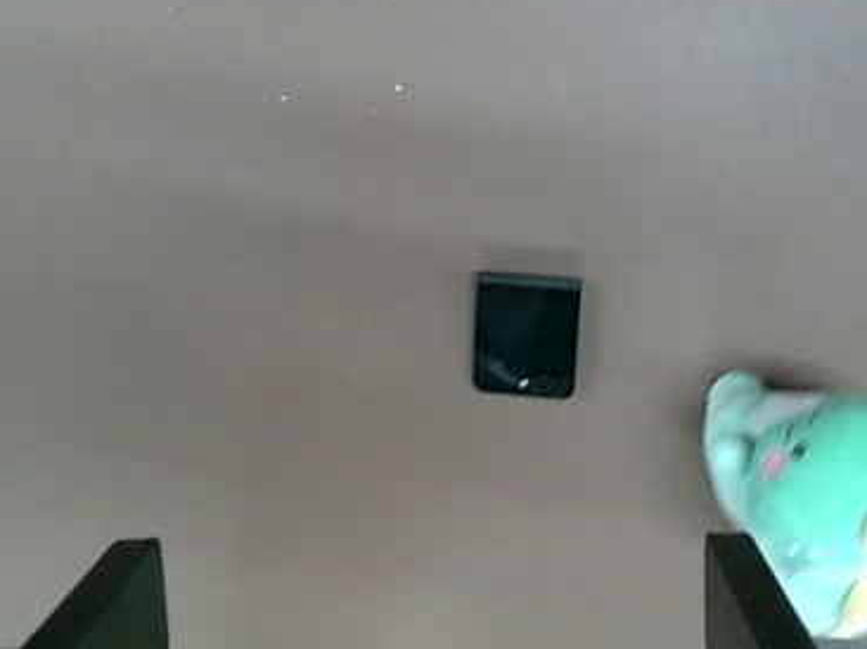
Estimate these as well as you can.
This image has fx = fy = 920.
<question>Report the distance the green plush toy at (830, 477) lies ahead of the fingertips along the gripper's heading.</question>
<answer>28.4 centimeters or so.</answer>
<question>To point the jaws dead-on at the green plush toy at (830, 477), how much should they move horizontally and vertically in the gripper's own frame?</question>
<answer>It's 18.2 centimeters right and 10.4 centimeters down.</answer>
